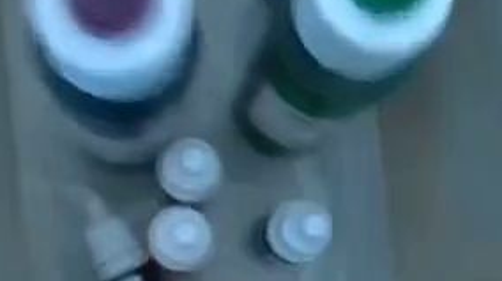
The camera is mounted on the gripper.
open gripper how much for the small white-capped bottle at (x=190, y=167), in centimetres? A rough figure will do. Digits only.
2

From this vantage point, how far off is the small white-capped bottle at (x=190, y=167), in centimetres? A rough figure will do. Digits only.
15

